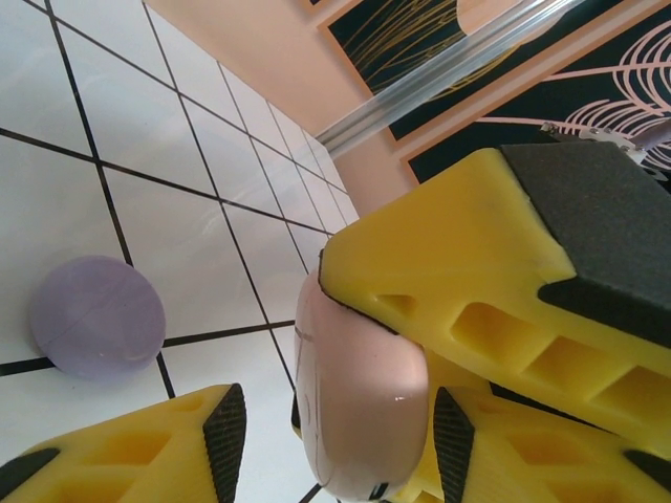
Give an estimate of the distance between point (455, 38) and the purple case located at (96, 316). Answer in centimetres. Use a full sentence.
Taking depth into account, point (455, 38) and the purple case located at (96, 316) are 69.2cm apart.
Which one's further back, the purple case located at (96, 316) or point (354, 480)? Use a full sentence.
Looking at the purple case located at (96, 316) and point (354, 480), the one further back is the purple case located at (96, 316).
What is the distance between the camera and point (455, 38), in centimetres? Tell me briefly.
Point (455, 38) has a depth from the camera of 66.0cm.
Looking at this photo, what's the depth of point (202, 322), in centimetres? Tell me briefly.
The estimated depth of point (202, 322) from the camera is 22.3cm.
